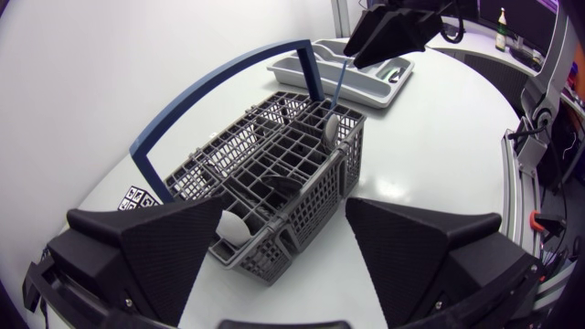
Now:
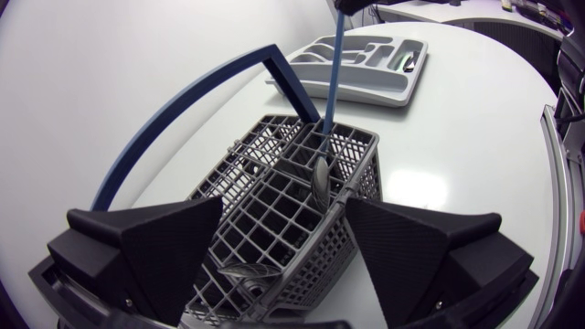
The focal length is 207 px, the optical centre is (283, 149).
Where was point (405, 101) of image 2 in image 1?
[386, 104]
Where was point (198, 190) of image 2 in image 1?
[218, 138]
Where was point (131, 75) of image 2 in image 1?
[142, 37]
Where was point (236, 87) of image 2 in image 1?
hidden
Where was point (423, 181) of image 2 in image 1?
[393, 165]
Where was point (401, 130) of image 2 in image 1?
[380, 126]
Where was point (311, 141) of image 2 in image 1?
[317, 113]
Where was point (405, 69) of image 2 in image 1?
[390, 80]
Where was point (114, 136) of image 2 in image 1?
[114, 92]
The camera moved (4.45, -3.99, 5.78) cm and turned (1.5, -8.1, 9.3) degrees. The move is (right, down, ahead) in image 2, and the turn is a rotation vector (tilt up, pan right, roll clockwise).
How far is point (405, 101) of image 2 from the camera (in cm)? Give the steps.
Match in image 1: (386, 104)
Lens distortion: too large to triangulate
Depth by eye ≈ 29.1 cm
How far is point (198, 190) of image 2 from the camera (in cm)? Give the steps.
Match in image 1: (218, 138)
Lens distortion: too large to triangulate
Depth by eye ≈ 20.4 cm
